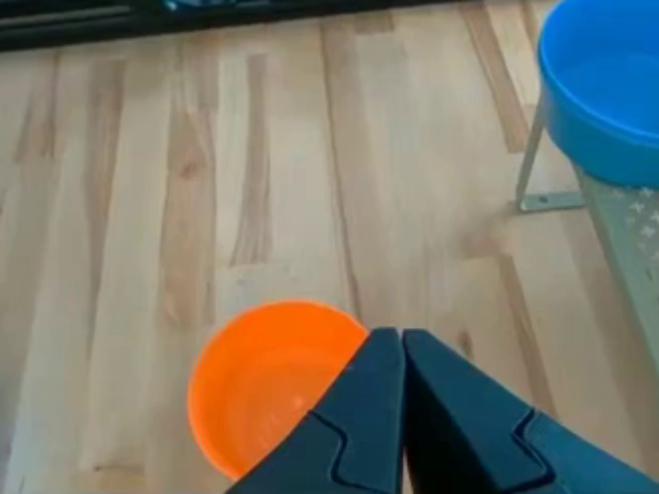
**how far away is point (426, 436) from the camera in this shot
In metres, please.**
0.085

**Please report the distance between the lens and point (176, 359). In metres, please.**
0.459

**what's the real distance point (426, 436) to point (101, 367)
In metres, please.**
0.416

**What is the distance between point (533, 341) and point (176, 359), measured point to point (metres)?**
0.247

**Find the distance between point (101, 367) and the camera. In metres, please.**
0.460

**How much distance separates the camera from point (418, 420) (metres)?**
0.089

